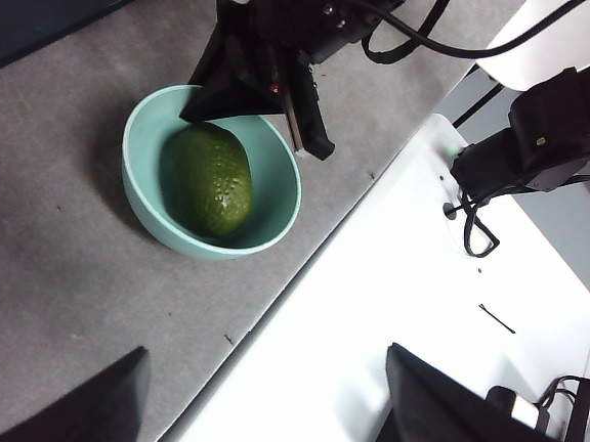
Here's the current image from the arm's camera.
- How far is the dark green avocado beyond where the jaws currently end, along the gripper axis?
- ~18.5 cm
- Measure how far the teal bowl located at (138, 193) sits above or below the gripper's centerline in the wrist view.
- 0.6 cm up
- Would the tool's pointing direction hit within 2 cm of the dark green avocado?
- no
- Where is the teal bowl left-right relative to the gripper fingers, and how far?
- 7.6 cm to the left
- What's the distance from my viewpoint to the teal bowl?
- ~26.7 cm
